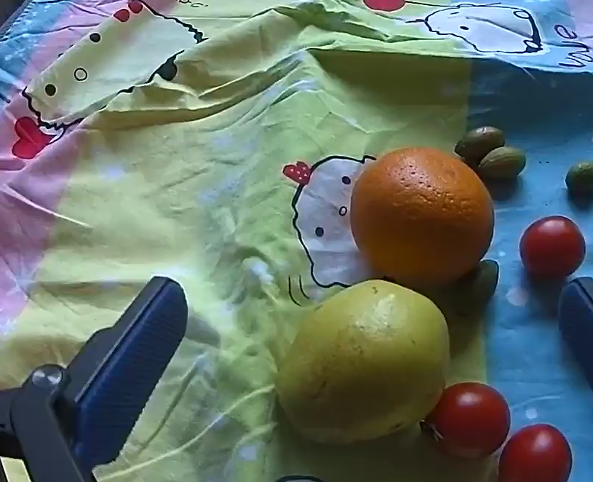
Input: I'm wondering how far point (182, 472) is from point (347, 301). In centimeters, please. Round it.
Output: 10 centimeters
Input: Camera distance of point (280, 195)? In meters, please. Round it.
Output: 0.20 meters
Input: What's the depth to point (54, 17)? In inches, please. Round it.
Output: 13 inches
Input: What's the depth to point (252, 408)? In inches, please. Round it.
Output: 6 inches
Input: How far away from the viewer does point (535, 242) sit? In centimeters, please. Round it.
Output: 19 centimeters
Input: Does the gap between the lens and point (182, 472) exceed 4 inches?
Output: yes
